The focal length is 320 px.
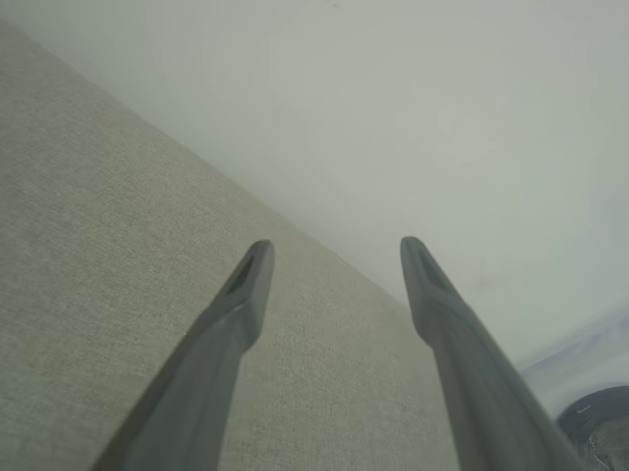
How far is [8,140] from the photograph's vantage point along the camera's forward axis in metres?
0.236

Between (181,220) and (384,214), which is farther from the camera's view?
(384,214)

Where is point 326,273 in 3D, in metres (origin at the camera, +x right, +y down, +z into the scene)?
(0.017, 0.051, 0.438)

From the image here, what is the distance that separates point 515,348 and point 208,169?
3.578ft

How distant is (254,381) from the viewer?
248 mm

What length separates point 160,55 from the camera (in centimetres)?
49.9

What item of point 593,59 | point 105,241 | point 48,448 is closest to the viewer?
point 48,448

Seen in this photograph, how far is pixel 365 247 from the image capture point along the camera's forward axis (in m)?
0.729

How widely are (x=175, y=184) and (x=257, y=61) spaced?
0.931 ft

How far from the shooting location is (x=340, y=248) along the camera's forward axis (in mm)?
727

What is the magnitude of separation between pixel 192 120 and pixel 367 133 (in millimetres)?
304

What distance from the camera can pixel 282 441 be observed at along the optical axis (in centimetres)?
23.3

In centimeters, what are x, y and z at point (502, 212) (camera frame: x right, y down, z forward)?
(43.3, -5.4, 69.1)

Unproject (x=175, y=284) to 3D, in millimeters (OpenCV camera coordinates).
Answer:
(-105, 37, 255)

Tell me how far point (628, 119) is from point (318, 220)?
2.240 ft

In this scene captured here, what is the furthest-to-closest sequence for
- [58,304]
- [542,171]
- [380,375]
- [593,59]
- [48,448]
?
[542,171] > [593,59] > [380,375] > [58,304] > [48,448]

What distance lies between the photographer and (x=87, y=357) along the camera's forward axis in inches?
7.35

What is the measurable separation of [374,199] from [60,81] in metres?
0.505

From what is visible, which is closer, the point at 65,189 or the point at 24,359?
the point at 24,359

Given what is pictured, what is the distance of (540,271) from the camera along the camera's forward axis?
80.8 centimetres

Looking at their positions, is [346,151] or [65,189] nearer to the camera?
[65,189]

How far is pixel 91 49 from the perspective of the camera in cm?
49.3

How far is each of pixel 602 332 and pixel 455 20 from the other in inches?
41.42
